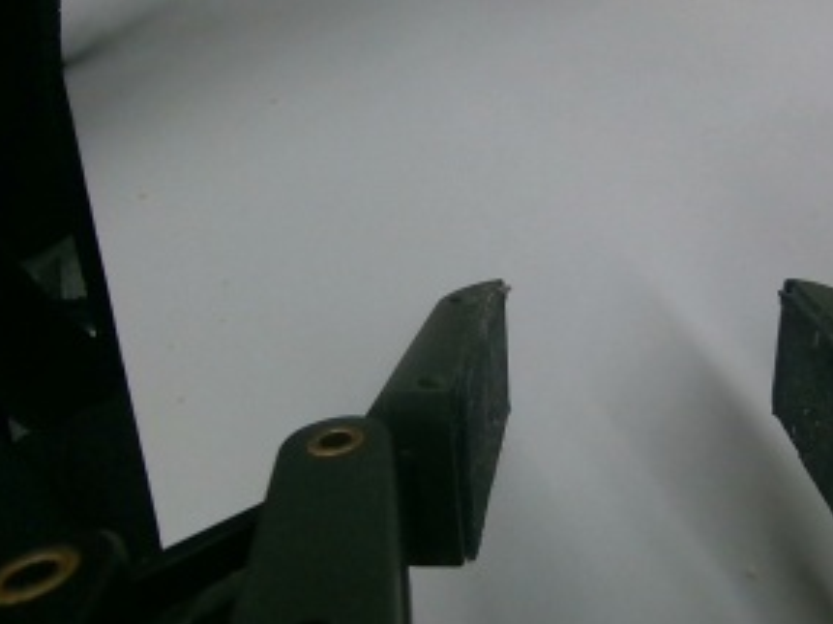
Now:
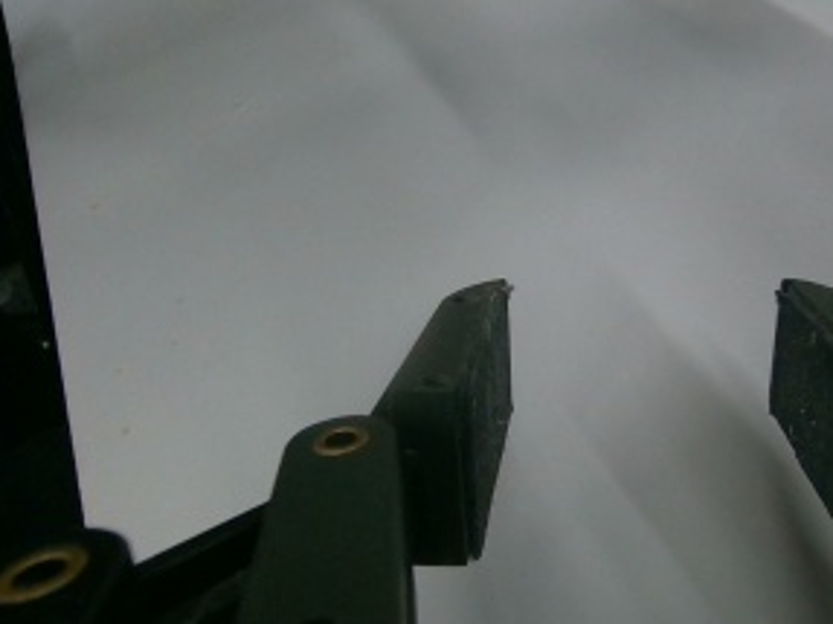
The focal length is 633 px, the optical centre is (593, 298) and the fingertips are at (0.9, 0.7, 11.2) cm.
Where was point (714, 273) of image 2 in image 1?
[711, 265]
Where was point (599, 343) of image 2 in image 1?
[602, 333]
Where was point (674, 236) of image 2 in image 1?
[675, 231]
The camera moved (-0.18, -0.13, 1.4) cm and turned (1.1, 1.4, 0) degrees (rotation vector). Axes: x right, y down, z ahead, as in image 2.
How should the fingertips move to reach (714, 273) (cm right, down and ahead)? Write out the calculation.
In image 1: (711, 265)
Lens distortion: small
With the camera's turn undone = (711, 265) rotated by (-1.1, -1.4, 0) degrees = (695, 277)
Parallax in x = 695 - 714 = -19 px
Pixels from centre = 695 - 593 = 102 px
Depth = (focal length * move right - pixels from centre * move ahead) / parallax = (633 * (-0.18) - 102 * 1.4) / (-19) = (-113.94 - 142.8) / (-19) = -256.74 / (-19) = 13.5 cm
Right of the camera = (x - centre x) * depth / focal length = (714 - 593) * 13.5 / 633 = 2.6 cm
Down from the camera = (y - centre y) * depth / focal length = (273 - 298) * 13.5 / 633 = -0.5 cm
From the fingertips = (right, down, depth) - fingertips = (2.6, -0.5, 13.5) - (0.9, 0.7, 11.2) = (1.7, -1.2, 2.3) cm
Between the fingers? no
